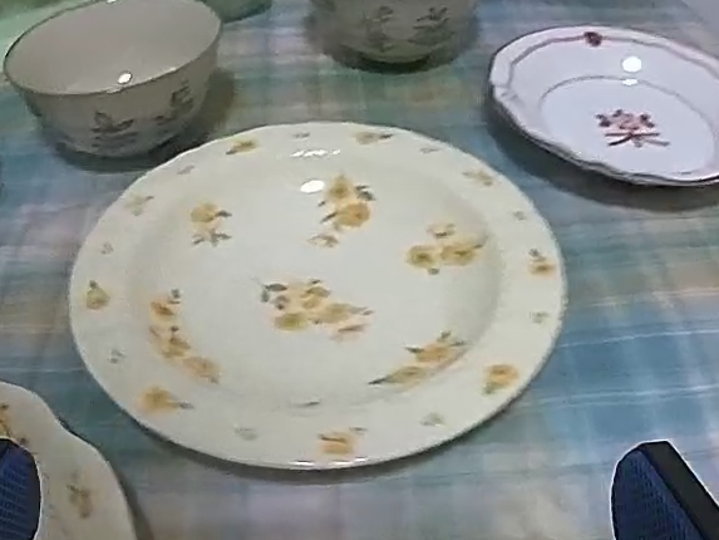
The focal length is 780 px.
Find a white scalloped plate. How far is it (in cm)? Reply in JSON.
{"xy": [291, 297], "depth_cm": 34.1}
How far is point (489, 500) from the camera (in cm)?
26.3
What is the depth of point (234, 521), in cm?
26.1
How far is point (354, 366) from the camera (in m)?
0.306
